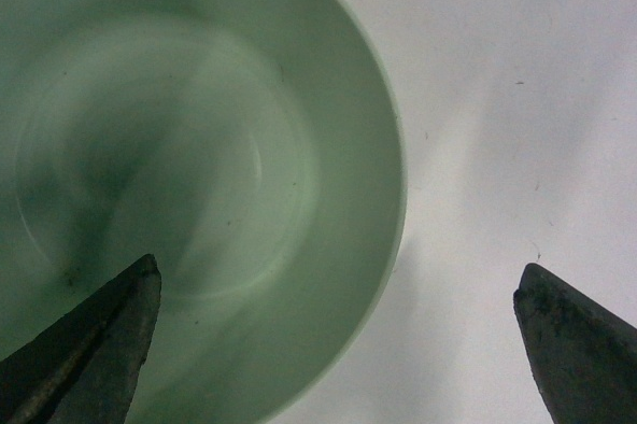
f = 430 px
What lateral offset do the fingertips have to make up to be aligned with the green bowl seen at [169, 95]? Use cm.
Roughly 5.0 centimetres left.
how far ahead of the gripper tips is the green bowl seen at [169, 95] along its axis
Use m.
About 0.048 metres.
